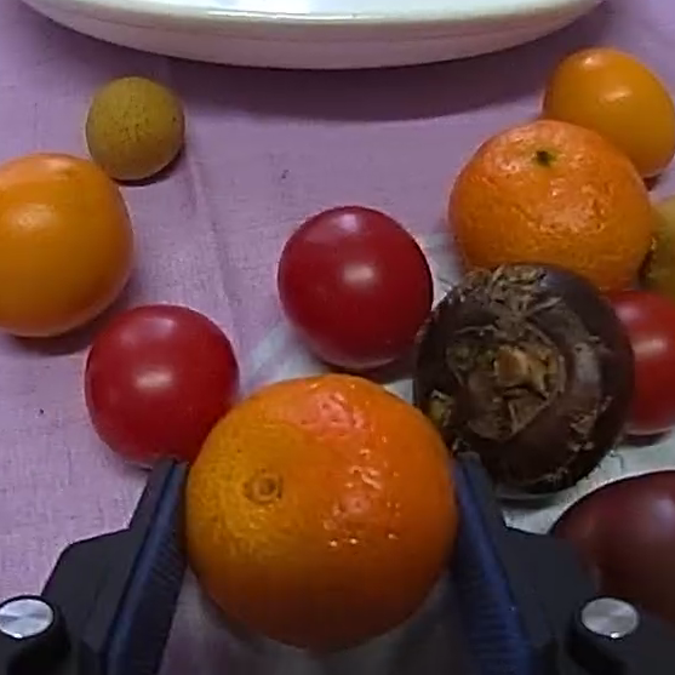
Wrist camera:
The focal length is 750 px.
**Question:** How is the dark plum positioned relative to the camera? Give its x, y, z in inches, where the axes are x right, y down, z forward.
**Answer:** (2.0, 1.5, 3.7)

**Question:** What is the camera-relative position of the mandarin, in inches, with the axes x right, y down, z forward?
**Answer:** (0.0, 1.1, 3.9)

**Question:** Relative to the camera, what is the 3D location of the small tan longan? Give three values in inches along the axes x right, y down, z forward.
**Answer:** (-1.7, -1.6, 6.8)

